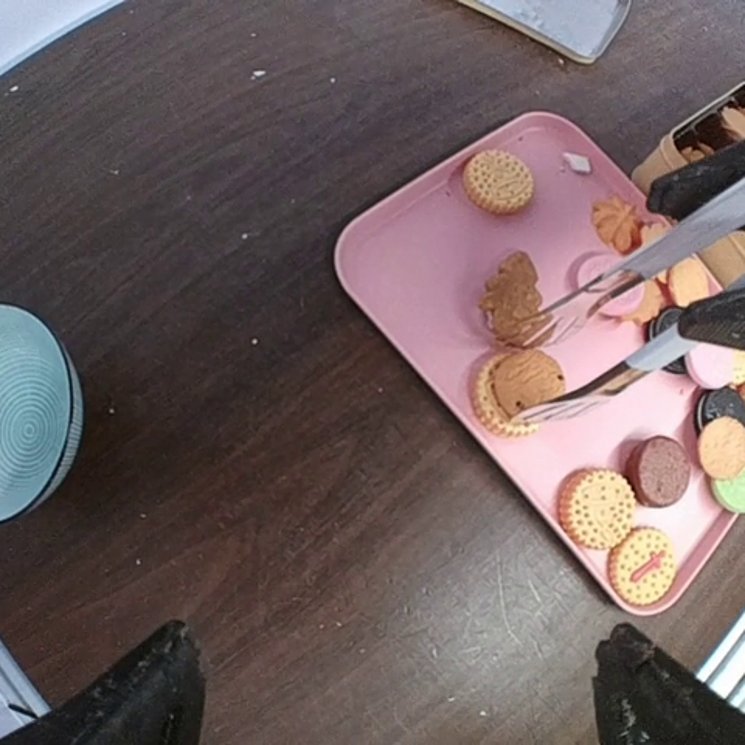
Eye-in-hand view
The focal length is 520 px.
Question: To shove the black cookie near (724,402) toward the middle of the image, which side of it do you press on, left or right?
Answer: right

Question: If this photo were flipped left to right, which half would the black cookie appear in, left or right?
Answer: left

